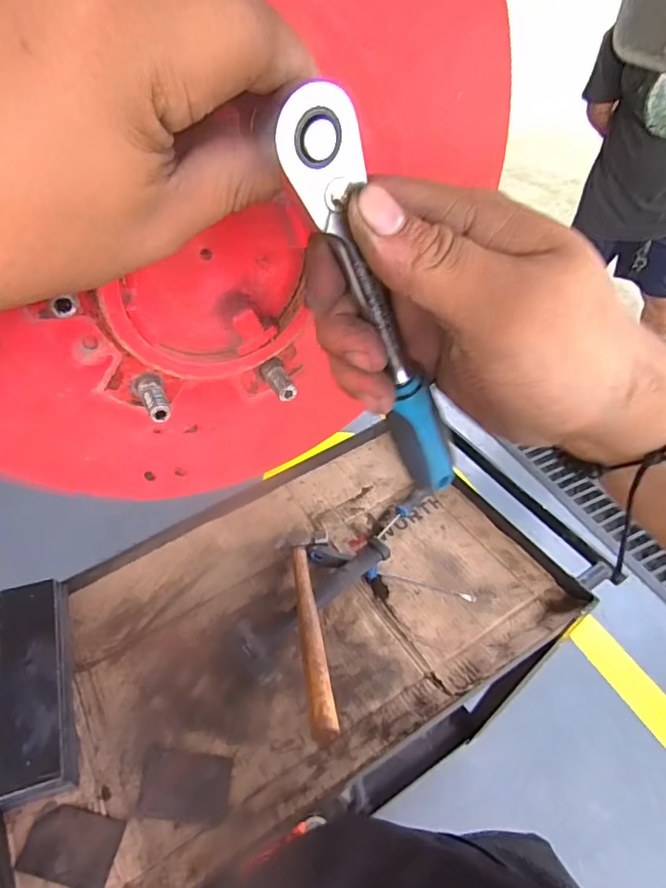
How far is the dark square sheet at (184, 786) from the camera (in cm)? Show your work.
Opposite edges: (140, 780), (229, 793)
Real size across the view: about 11.3 cm
Apparent size = sqrt((229 - 140)^2 + (793 - 780)^2) = 90 px
Focal length: about 500 px
Distance = focal length * real size / apparent size = 500 * 11.3 / 90 = 62.8 cm
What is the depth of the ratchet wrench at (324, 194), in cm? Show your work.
Opposite edges: (305, 82), (424, 491)
Real size across the view: about 16.7 cm
Apparent size = sqrt((424 - 305)^2 + (491 - 82)^2) = 426 px
Distance = focal length * real size / apparent size = 500 * 16.7 / 426 = 19.6 cm
